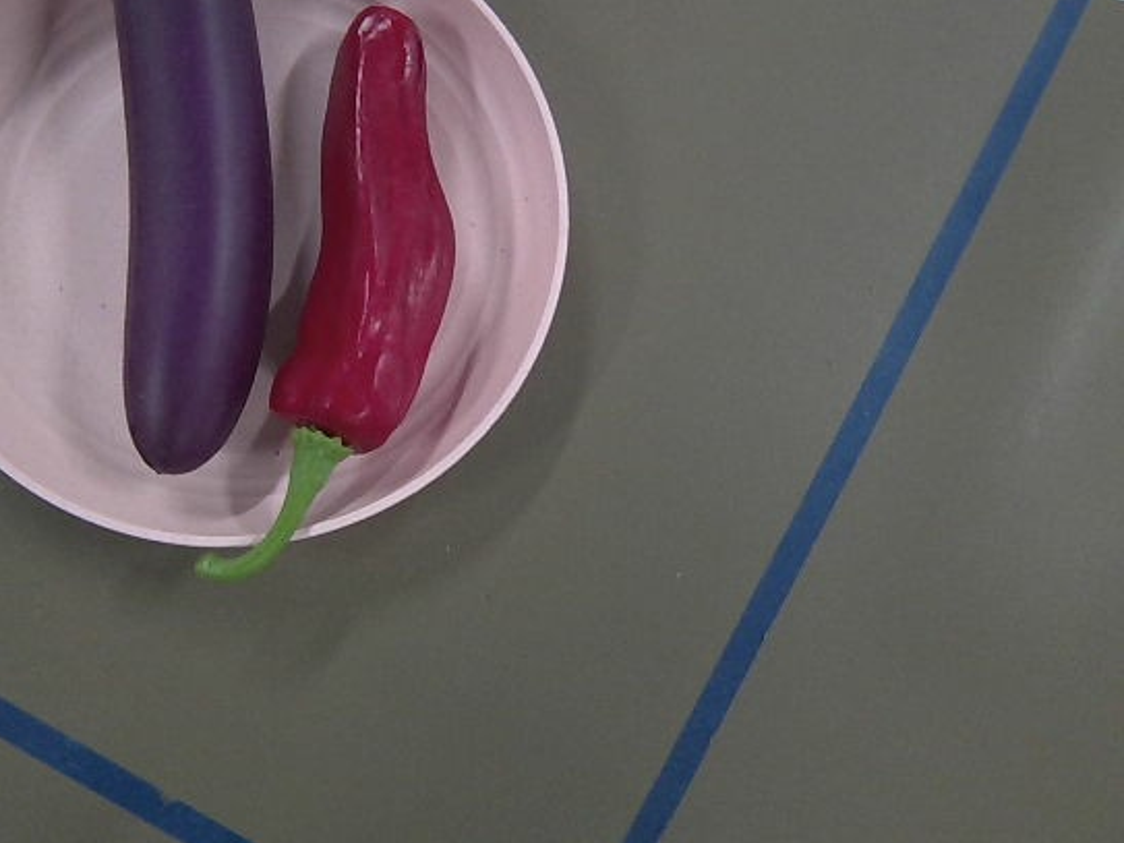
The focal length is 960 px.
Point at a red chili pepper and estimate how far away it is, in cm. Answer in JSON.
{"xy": [381, 284], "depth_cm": 27.2}
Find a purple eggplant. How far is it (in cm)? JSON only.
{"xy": [193, 77], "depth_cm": 26.2}
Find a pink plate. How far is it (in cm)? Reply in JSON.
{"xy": [3, 191], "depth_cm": 29.8}
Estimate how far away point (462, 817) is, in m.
0.295
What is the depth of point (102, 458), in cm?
28.7
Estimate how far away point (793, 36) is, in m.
0.331
